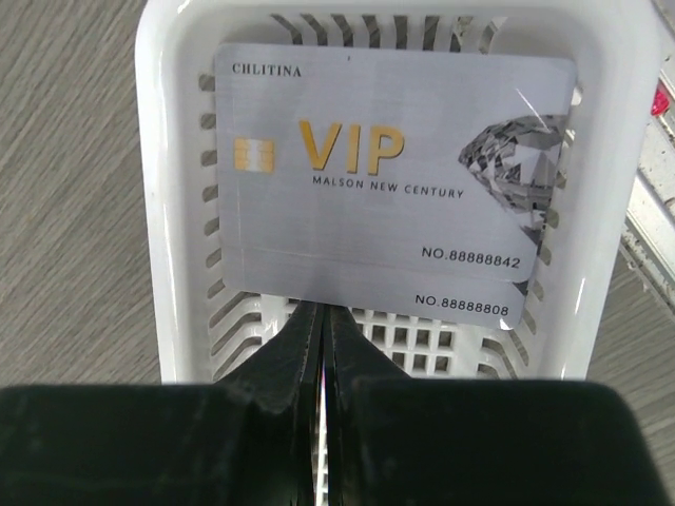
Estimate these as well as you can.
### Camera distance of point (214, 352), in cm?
Approx. 13.5 cm.

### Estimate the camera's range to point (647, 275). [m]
Approx. 0.156 m.

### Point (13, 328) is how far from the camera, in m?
Approx. 0.185 m.

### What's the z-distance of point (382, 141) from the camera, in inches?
Approx. 4.3 in.

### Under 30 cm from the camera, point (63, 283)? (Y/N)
Y.

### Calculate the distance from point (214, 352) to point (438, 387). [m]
Approx. 0.112 m.

